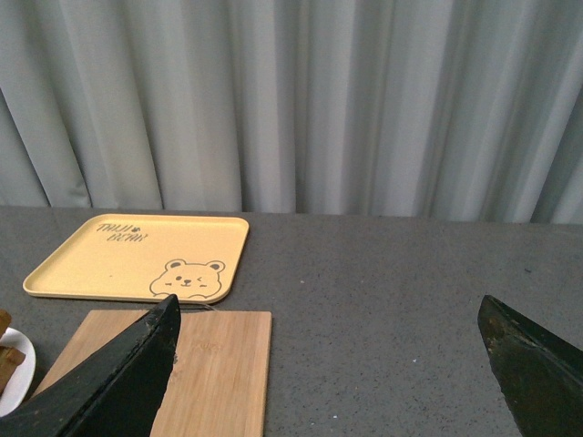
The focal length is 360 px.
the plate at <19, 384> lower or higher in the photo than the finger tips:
lower
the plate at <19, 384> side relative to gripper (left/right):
left
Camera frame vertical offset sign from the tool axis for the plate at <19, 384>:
down
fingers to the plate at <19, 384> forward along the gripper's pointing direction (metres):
0.17
